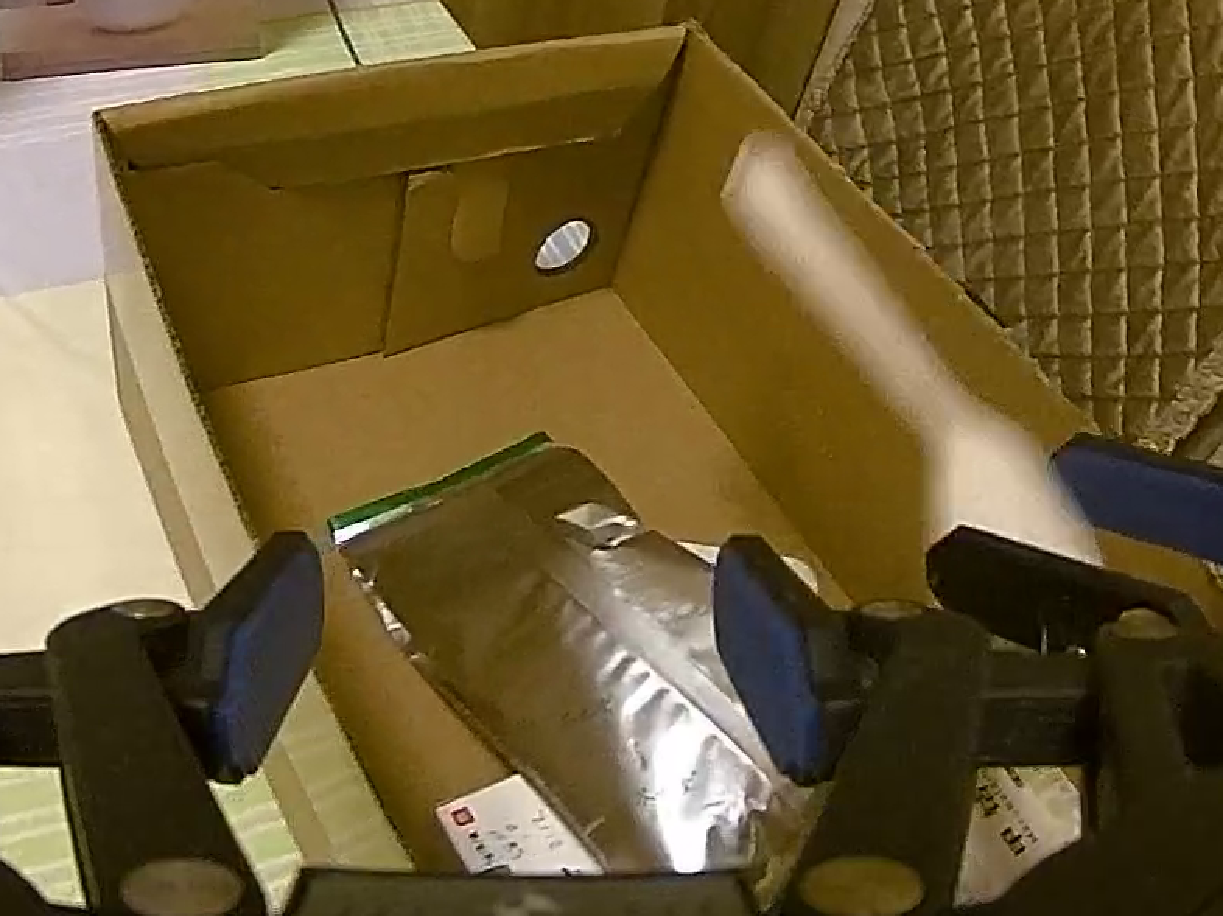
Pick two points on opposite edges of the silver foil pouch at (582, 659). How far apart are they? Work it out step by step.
Actual span ≈ 7.9 cm
Edge pixels: (489, 748), (695, 553)
Span in pixels = √((695 − 489)² + (748 − 553)²) = 284 px
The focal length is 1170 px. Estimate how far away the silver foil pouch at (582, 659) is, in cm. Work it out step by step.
Distance from the camera = focal length × actual span / span in pixels = 1170 × 7.9 / 284 = 32.5 cm
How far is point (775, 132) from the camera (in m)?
0.380
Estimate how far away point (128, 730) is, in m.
0.079
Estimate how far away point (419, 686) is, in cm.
32.7
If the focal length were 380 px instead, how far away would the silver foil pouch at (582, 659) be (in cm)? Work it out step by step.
Distance from the camera = focal length × actual span / span in pixels = 380 × 7.9 / 284 = 10.6 cm
